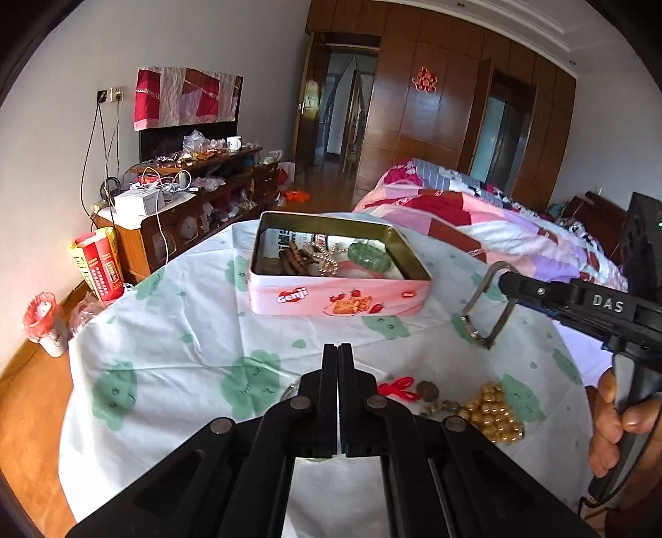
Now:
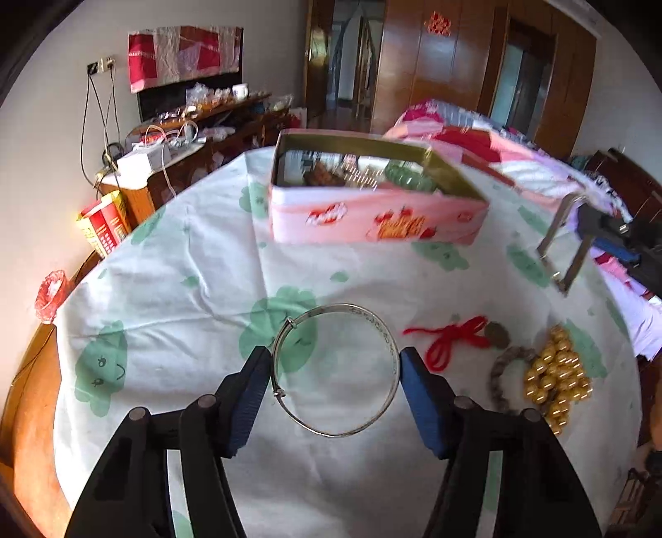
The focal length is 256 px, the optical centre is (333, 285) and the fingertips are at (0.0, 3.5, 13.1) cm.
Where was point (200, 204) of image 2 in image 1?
[194, 272]
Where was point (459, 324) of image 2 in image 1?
[391, 383]
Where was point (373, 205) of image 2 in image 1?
[329, 288]
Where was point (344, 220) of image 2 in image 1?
[306, 299]
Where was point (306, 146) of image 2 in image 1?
[283, 225]
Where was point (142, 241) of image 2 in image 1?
[146, 298]
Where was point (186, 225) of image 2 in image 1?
[182, 290]
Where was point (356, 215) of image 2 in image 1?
[316, 295]
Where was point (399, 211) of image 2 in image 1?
[349, 293]
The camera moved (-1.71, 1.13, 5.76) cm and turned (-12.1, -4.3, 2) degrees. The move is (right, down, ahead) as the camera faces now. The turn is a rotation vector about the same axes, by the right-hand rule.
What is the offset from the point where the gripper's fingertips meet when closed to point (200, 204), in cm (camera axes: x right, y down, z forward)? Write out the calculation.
Match in image 1: (194, 272)
Lens distortion: too large to triangulate
Depth by eye ≈ 21.9 cm
Right of the camera ≈ -13.2 cm
Down from the camera ≈ -8.0 cm
From the fingertips = (right, down, depth) - fingertips = (-13.2, -8.0, 21.9) - (0.0, 3.5, 13.1) = (-13.2, -11.5, 8.8) cm
Between the fingers? no
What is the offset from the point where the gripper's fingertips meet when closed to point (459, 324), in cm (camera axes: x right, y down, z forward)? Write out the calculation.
Match in image 1: (391, 383)
Lens distortion: too large to triangulate
Depth by eye ≈ 15.8 cm
Right of the camera ≈ 8.7 cm
Down from the camera ≈ 2.7 cm
From the fingertips = (right, down, depth) - fingertips = (8.7, 2.7, 15.8) - (0.0, 3.5, 13.1) = (8.7, -0.8, 2.7) cm
Between the fingers? no
